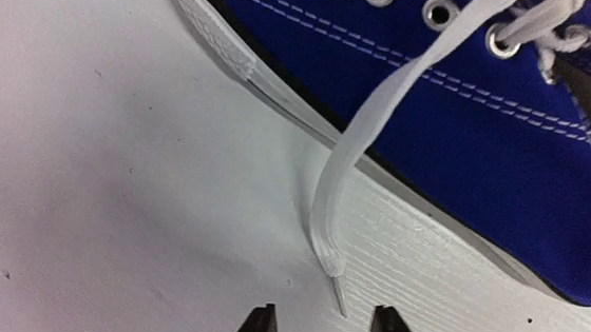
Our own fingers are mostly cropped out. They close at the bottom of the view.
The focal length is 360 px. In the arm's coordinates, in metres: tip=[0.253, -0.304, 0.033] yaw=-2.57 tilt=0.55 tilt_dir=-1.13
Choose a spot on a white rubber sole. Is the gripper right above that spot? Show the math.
White rubber sole: pixel (249, 70)
Going straight down, the gripper lands at: (323, 287)
Offset right in the image ~ -0.023 m
Offset up in the image ~ 0.073 m
Image right, in the arm's axes = (cos(yaw), sin(yaw)) = (cos(-2.57), sin(-2.57)) = (-0.841, -0.541)
Image up, in the arm's axes = (-sin(yaw), cos(yaw)) = (0.541, -0.841)
Move = offset right * image right + offset up * image up = -0.023 * (-0.841, -0.541) + 0.073 * (0.541, -0.841) = (0.059, -0.049) m
New position = tip + move = (0.253, -0.304) + (0.059, -0.049) = (0.312, -0.353) m
Length of the move = sqrt(0.059**2 + (-0.049)**2) = 0.077 m
Lined up (within 0.02 m)? 0.077 >= 0.02, so no
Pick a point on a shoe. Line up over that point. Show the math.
Shoe: pixel (487, 81)
Going straight down, the gripper lands at: (323, 287)
Offset right in the image ~ 0.040 m
Offset up in the image ~ 0.066 m
Image right, in the arm's axes = (cos(yaw), sin(yaw)) = (cos(-2.57), sin(-2.57)) = (-0.841, -0.541)
Image up, in the arm's axes = (-sin(yaw), cos(yaw)) = (0.541, -0.841)
Move = offset right * image right + offset up * image up = 0.040 * (-0.841, -0.541) + 0.066 * (0.541, -0.841) = (0.002, -0.077) m
New position = tip + move = (0.253, -0.304) + (0.002, -0.077) = (0.255, -0.381) m
Length of the move = sqrt(0.002**2 + (-0.077)**2) = 0.077 m
Lined up before the move (within 0.02 m)? 0.077 >= 0.02, so no
